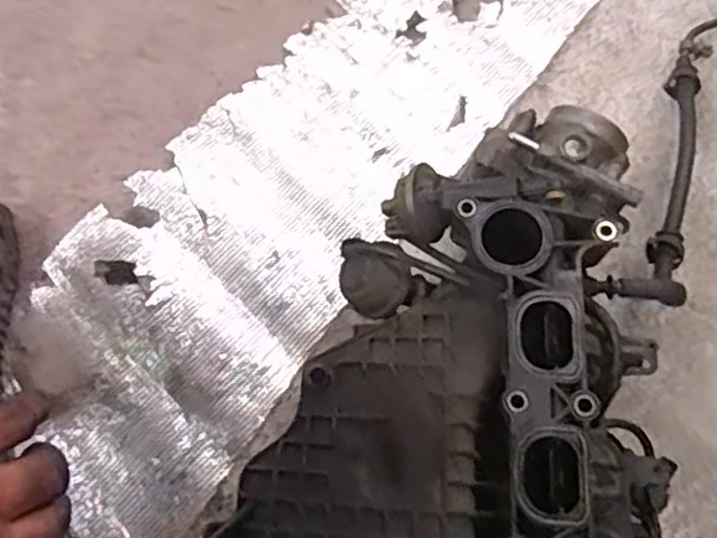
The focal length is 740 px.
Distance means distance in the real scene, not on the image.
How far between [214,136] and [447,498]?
0.420 meters

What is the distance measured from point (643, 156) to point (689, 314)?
0.161 metres

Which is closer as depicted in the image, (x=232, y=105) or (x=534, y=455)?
(x=534, y=455)

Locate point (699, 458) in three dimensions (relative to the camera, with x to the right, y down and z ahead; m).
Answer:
(0.301, 0.165, 0.690)

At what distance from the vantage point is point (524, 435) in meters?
0.510

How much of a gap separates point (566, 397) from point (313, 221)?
1.043 feet

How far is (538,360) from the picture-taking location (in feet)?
1.709

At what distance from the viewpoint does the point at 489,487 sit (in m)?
0.571

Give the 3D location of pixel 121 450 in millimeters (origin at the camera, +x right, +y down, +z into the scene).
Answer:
(-216, 162, 678)

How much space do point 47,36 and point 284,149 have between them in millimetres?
301

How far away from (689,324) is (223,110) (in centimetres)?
50.5

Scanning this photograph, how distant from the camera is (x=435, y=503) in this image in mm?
541

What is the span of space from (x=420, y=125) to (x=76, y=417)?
43.8 centimetres

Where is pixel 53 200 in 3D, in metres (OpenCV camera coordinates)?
(-0.316, -0.073, 0.748)

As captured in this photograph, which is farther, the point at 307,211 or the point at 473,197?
the point at 307,211

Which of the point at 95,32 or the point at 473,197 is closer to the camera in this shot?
the point at 473,197

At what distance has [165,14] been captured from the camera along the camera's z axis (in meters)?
0.798

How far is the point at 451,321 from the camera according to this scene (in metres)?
0.564

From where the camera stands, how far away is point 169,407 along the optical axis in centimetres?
68.5

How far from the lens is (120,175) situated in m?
0.757

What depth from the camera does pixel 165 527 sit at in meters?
0.669
